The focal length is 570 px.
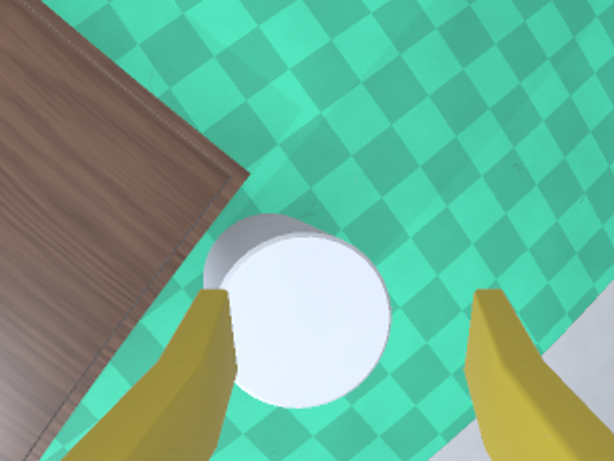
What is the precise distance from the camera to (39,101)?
0.19 meters

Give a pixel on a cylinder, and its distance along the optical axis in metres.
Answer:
[298,309], 0.156 metres

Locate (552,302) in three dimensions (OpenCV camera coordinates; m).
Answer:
(0.118, 0.037, 0.254)

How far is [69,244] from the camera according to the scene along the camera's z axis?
20.2 centimetres

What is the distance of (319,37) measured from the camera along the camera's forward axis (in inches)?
8.53

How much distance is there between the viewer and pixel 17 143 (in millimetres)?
194

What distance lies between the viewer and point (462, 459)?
120.8 cm

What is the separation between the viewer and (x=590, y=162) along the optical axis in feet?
0.82

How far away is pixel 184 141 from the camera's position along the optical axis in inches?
8.17

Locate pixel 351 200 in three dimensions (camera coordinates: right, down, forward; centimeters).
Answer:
(1.8, -1.2, 22.7)

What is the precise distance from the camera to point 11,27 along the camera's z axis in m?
0.19
